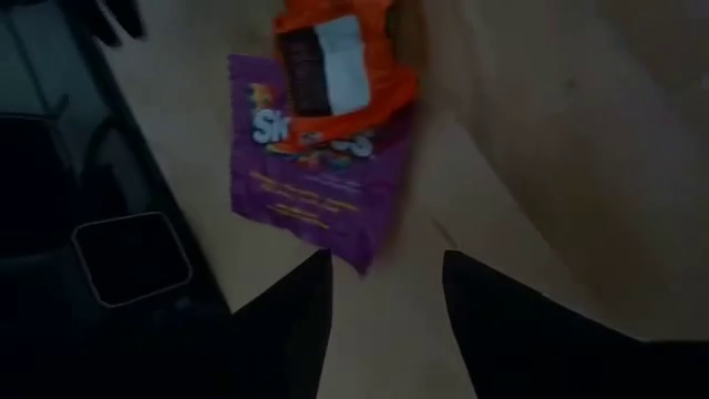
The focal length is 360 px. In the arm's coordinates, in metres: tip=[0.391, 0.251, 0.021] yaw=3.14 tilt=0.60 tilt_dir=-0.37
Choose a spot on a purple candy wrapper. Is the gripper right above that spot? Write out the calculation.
Purple candy wrapper: at (321, 193)
Going straight down, the gripper lands at: (424, 244)
Error right in the picture: about -0.037 m
Error up in the picture: about 0.017 m
Picture right, in the arm's axes = (cos(yaw), sin(yaw)) = (cos(3.14), sin(3.14)) = (-1.000, 0.002)
Picture up, in the arm's axes = (-sin(yaw), cos(yaw)) = (-0.002, -1.000)
Move = error right * picture right + error up * picture up = -0.037 * (-1.000, 0.002) + 0.017 * (-0.002, -1.000) = (0.037, -0.017) m
New position = tip + move = (0.391, 0.251) + (0.037, -0.017) = (0.428, 0.234) m
Length of the move = sqrt(0.037^2 + (-0.017)^2) = 0.041 m
Lined up (within 0.02 m)? 0.041 >= 0.02, so no
